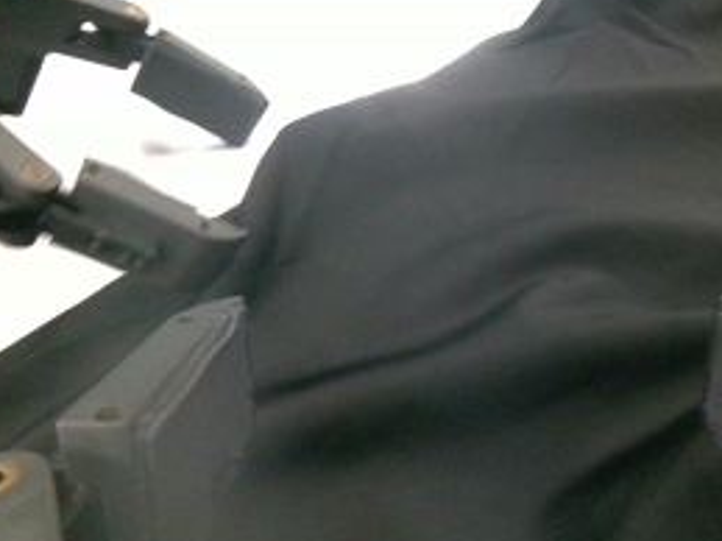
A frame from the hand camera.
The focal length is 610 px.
Would the spot at <299, 522> be more than 300 millimeters from the camera in this shot? Reply YES or NO.
NO.
Measure how far the spot at <90, 96> and the spot at <600, 241> are from each other. A rough figure will do.
It's about 204 millimeters.
Find the depth of the spot at <260, 177>. A rough figure will do.
Approximately 197 millimeters.
What's the additional depth of the spot at <235, 90> compared with the spot at <600, 241>? A rough figure will do.
39 millimeters behind.
camera distance: the spot at <90, 96> less than the spot at <687, 87>? Reply YES or NO.
NO.
So how far away from us is the spot at <358, 324> in this picture? A rough figure will do.
The depth is 163 millimeters.
Find the distance between the spot at <235, 90> and the spot at <358, 324>. A rough figure will do.
They're about 93 millimeters apart.
For the log: distance between the spot at <299, 522> and the spot at <687, 87>? A rough figure will do.
Approximately 182 millimeters.
